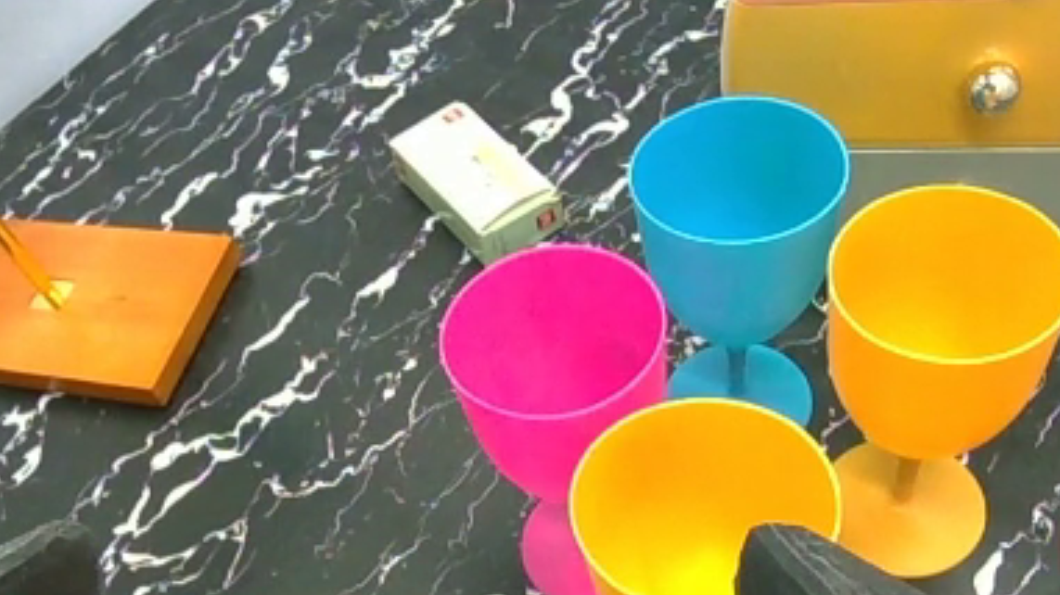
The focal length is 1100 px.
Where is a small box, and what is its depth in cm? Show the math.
Pixel: (463, 170)
Edge pixels: (442, 218), (513, 147)
Apparent size = √((513 - 442)² + (218 - 147)²) = 100 px
True size ≈ 6.0 cm
Distance = focal length × true size / apparent size = 1100 × 6.0 / 100 = 66.0 cm
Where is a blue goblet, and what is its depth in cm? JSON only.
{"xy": [735, 179], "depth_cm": 47.1}
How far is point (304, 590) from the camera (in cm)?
55.1
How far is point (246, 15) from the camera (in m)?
0.858
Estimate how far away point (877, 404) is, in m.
0.401
